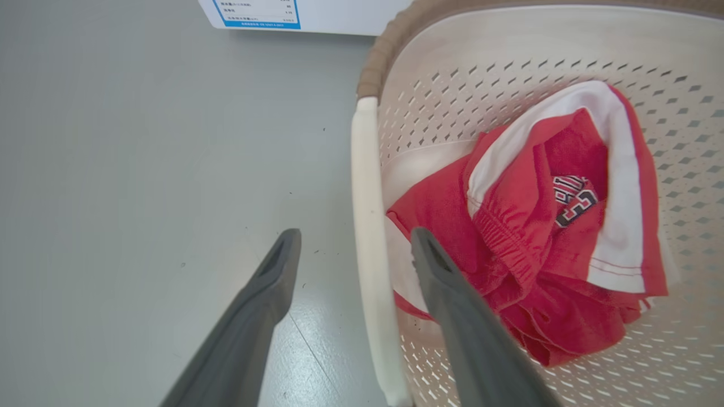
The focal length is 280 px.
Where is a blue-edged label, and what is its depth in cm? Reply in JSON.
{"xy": [275, 18], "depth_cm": 22.7}
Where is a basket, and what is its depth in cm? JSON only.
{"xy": [471, 58], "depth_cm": 16.6}
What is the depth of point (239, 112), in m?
0.28
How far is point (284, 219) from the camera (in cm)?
25.8
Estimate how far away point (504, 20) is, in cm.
14.8
